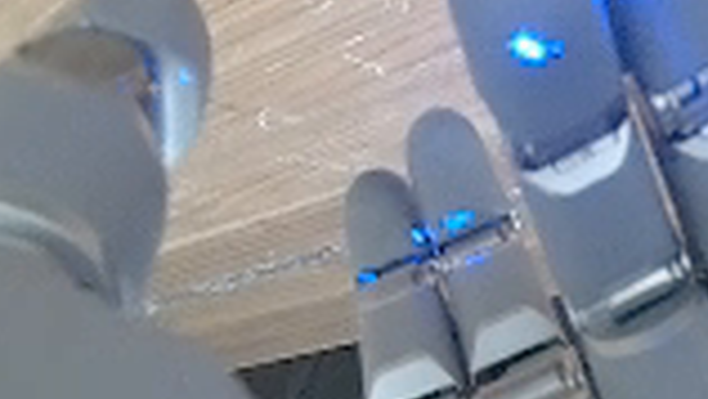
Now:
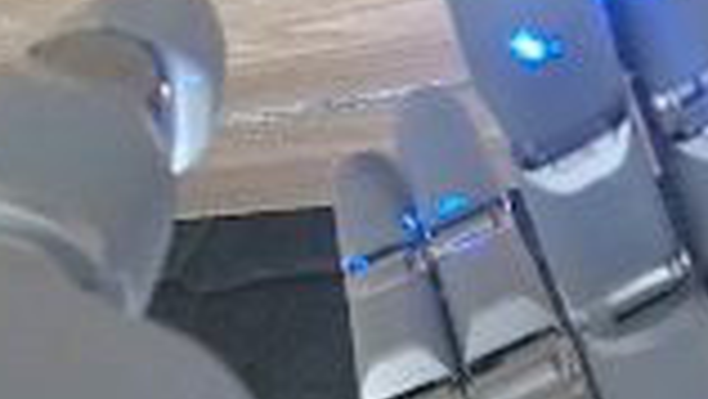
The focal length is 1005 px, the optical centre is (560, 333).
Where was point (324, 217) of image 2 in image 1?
hidden
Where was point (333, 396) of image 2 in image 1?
out of view
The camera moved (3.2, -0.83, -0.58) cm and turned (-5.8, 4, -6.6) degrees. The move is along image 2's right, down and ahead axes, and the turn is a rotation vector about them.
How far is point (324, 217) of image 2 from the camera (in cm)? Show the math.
Match in image 1: hidden, so can't triangulate
Depth ≈ 82.3 cm
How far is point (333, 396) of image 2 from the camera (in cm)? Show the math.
Match in image 1: out of view, so can't triangulate
Depth ≈ 80.6 cm
